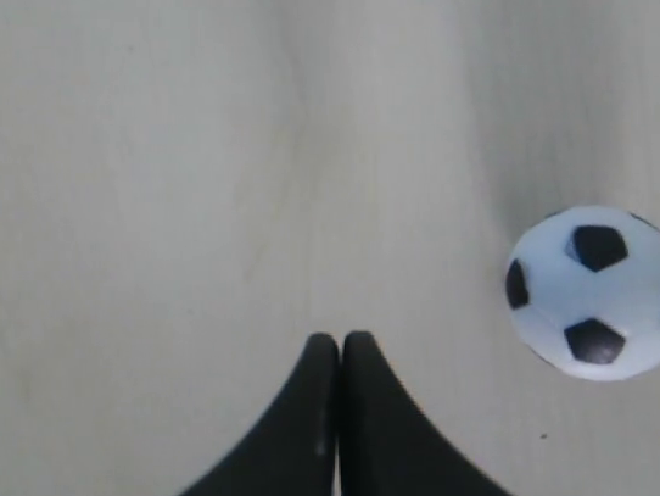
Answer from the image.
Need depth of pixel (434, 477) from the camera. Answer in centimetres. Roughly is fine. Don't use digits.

Seven centimetres.

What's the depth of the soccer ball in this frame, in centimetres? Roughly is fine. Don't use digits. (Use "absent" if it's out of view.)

Eleven centimetres.

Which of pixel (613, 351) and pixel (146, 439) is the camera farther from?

Pixel (146, 439).

